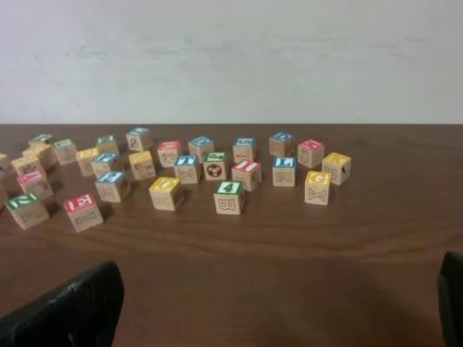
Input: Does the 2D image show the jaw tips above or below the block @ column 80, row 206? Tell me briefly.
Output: In the 2D image, the jaw tips are below the block @ column 80, row 206.
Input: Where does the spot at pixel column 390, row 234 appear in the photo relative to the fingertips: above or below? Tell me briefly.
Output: The spot at pixel column 390, row 234 appears above the fingertips in the photo.
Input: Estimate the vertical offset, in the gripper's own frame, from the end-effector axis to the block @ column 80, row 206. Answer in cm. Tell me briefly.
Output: Go 11.3 centimetres down.
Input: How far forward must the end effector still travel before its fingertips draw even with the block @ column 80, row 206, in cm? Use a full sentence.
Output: The along-axis distance from the fingertips to the block @ column 80, row 206 works out to 23.4 centimetres.
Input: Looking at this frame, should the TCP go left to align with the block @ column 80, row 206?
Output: yep
